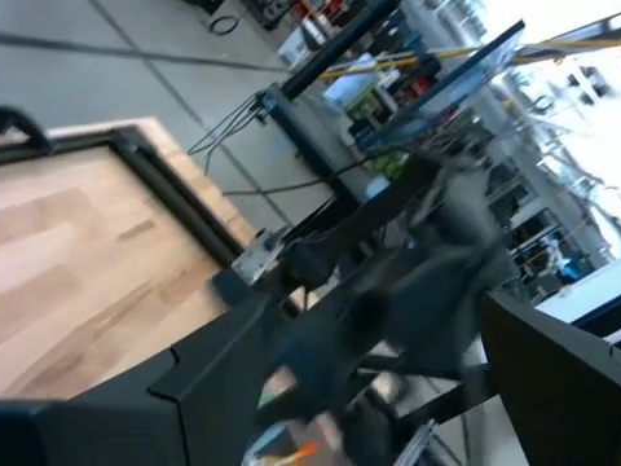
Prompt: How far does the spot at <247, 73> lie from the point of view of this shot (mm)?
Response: ~4552 millimeters

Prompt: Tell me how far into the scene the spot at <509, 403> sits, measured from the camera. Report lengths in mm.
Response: ~88 millimeters

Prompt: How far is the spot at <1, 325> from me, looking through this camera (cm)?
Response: ~42.5 centimeters

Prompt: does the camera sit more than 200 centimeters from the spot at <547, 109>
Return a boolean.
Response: true

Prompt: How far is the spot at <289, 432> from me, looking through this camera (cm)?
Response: ~60.3 centimeters

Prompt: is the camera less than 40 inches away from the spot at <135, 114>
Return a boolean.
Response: false

